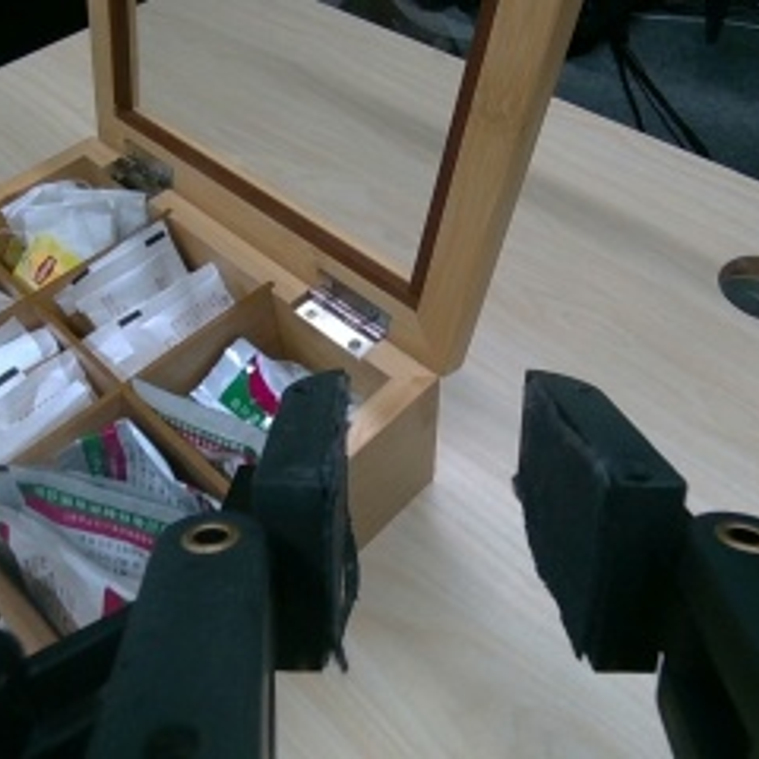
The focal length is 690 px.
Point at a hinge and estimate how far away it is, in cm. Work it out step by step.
Position in the image: (336, 308)
Edges: (329, 337), (359, 297)
Size in pixels = sqrt((359 - 329)**2 + (337 - 297)**2) = 50 px
Real size ~ 2.0 cm
Distance = focal length * real size / size in pixels = 690 * 2.0 / 50 = 27.6 cm
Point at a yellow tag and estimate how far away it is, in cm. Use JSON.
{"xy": [49, 260], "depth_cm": 30.6}
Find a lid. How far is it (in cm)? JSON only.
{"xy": [270, 93], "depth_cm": 27.7}
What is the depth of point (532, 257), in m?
0.387
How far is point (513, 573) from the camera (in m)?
0.277
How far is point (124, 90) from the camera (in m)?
0.321
